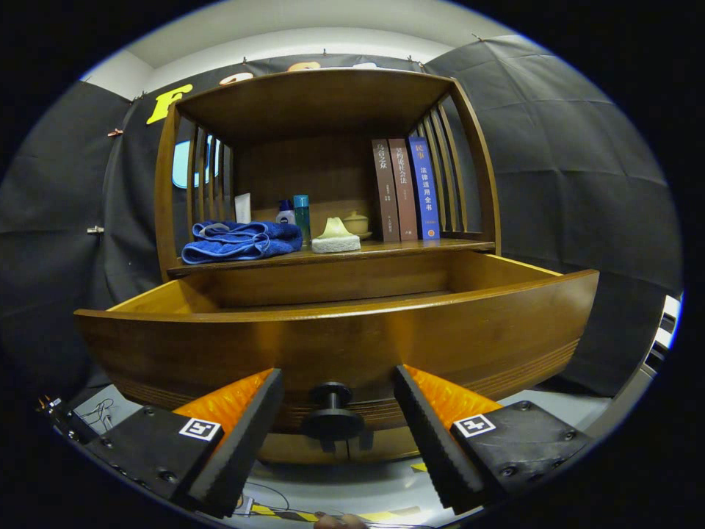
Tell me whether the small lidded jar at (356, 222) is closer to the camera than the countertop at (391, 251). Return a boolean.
false

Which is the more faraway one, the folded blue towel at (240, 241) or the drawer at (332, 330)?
folded blue towel

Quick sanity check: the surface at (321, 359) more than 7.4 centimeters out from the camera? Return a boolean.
true

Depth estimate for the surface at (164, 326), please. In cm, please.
12.2

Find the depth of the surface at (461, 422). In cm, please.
6.2

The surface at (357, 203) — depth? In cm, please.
65.2

